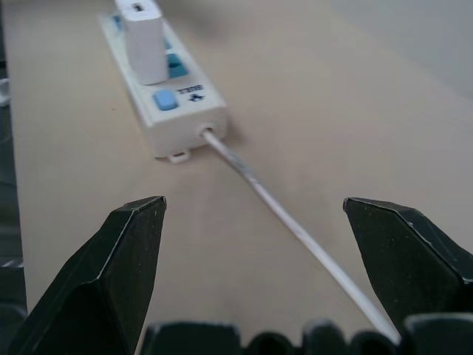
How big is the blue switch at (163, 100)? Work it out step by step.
True size ≈ 1.4 cm
Opposite edges: (156, 104), (174, 95)
Size in the image = √((174 − 156)² + (104 − 95)²) = 20 px
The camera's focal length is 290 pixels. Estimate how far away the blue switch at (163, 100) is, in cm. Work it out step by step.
Distance from the camera = focal length × true size ÷ size in the image = 290 × 1.4 ÷ 20 = 20.3 cm
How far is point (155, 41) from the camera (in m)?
0.191
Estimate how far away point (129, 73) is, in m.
0.221
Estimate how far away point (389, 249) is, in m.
0.077
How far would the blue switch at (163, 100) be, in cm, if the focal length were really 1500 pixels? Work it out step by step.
Distance from the camera = focal length × true size ÷ size in the image = 1500 × 1.4 ÷ 20 = 105.0 cm
